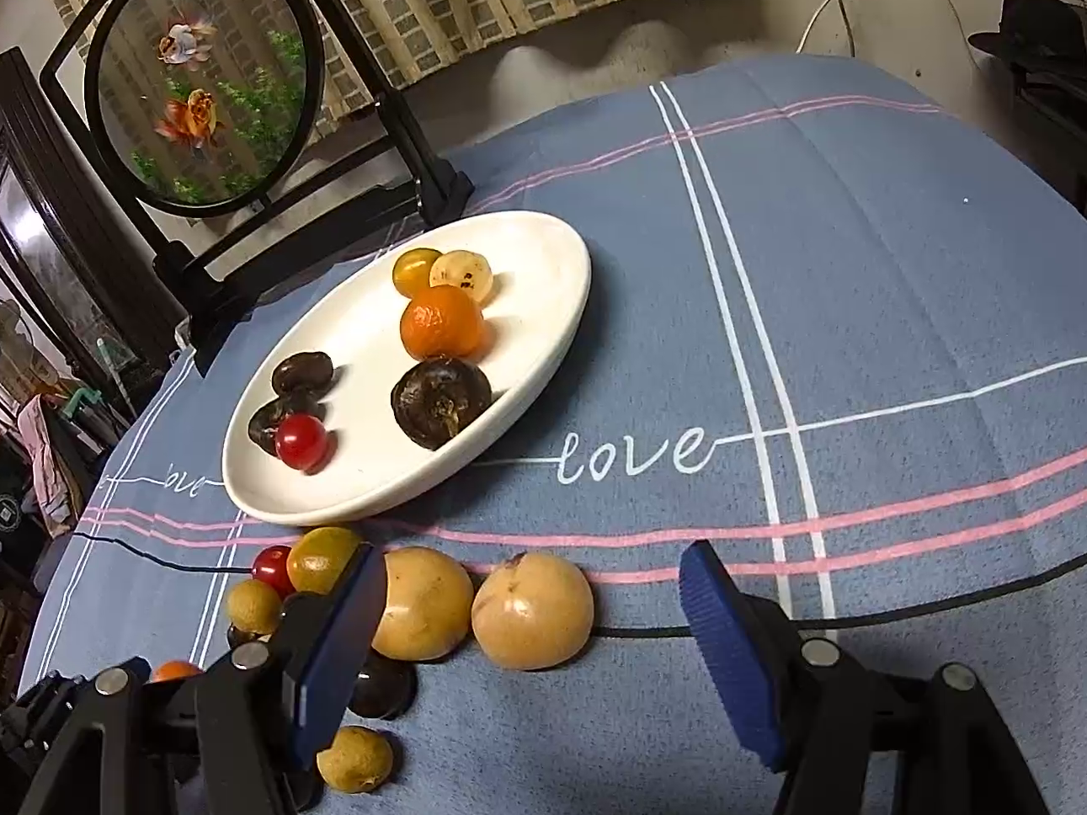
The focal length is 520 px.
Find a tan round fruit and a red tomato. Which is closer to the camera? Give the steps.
Tan round fruit: pixel (535, 606), depth: about 15.2 cm
Red tomato: pixel (301, 439), depth: about 26.8 cm
Compare the depths: 15.2 < 26.8
Answer: tan round fruit
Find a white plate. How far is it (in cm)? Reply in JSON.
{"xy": [535, 246], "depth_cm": 31.3}
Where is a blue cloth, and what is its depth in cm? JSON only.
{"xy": [849, 325], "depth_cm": 18.5}
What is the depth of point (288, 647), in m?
0.073
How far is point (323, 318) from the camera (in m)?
0.379
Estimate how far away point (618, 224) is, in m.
0.310
